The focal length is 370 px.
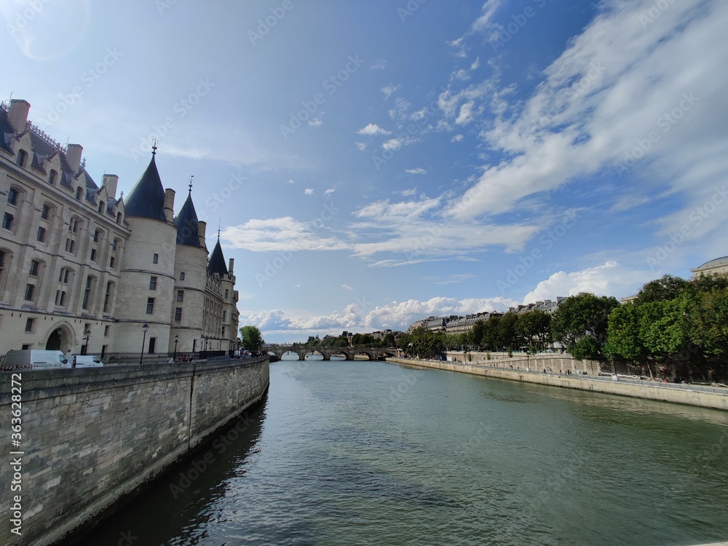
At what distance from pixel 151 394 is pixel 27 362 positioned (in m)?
4.74

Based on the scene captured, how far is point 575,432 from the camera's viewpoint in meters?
24.8

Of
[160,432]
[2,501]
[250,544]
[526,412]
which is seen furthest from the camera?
[526,412]

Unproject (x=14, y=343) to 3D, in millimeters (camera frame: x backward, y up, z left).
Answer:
(-22234, -4258, 20984)

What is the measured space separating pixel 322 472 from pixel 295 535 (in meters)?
5.68

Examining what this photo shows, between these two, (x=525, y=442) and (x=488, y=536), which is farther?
(x=525, y=442)

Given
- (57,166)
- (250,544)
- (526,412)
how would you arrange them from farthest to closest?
(526,412) → (57,166) → (250,544)

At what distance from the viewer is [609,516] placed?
12914 mm

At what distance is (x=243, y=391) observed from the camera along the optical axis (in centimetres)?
3238

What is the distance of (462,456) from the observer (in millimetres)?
19625

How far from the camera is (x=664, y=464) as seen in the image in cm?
1827

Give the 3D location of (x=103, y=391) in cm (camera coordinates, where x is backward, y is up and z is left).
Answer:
(-1225, -391, 863)

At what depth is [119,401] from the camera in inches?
519

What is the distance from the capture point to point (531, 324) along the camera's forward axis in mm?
78875

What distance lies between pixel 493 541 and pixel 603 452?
12913mm

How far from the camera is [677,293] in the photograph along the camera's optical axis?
176 ft

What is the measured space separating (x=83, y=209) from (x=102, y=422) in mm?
22218

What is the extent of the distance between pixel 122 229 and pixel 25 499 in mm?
28791

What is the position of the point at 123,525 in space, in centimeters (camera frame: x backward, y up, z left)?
(-1206, -821, 783)

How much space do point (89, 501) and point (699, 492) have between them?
72.9ft

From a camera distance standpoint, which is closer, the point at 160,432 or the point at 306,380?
the point at 160,432

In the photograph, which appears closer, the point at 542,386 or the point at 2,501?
the point at 2,501

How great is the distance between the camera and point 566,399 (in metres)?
39.8
